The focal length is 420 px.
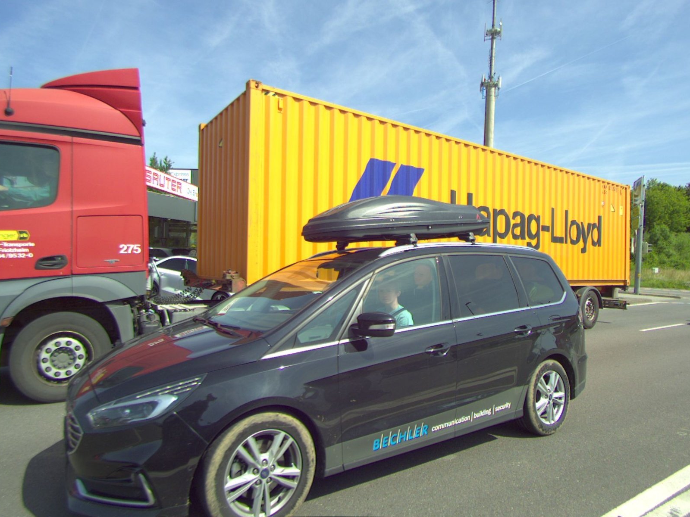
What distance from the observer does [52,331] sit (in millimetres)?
4708

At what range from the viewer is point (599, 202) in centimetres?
1209

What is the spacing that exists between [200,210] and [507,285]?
12.8 ft

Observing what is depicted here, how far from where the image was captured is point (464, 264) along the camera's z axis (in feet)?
12.5

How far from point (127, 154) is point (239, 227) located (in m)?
2.89

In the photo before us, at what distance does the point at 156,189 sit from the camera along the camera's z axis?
17.4 feet

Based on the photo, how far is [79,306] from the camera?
15.6ft

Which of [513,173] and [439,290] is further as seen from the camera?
[513,173]

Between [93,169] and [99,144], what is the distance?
6.70 feet

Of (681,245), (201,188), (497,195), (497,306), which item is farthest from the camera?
(681,245)

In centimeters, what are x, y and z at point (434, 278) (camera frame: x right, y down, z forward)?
(78, 17, 376)

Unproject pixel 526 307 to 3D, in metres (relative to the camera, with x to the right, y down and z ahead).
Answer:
(1.74, 0.45, 4.09)

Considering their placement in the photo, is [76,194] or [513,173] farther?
[513,173]

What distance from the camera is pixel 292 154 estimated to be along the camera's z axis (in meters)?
6.31

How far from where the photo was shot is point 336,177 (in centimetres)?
677

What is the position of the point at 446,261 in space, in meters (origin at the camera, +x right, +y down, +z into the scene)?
(0.85, 0.02, 3.55)

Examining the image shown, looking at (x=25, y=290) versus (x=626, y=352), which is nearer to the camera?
(x=25, y=290)

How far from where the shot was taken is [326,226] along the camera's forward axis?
671cm

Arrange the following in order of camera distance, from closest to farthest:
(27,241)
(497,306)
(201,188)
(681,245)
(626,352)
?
(497,306) < (27,241) < (201,188) < (626,352) < (681,245)

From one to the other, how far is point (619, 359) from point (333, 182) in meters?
5.68

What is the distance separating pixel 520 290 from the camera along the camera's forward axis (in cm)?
433

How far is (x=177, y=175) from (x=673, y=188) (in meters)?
90.8

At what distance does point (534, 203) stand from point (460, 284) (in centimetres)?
597
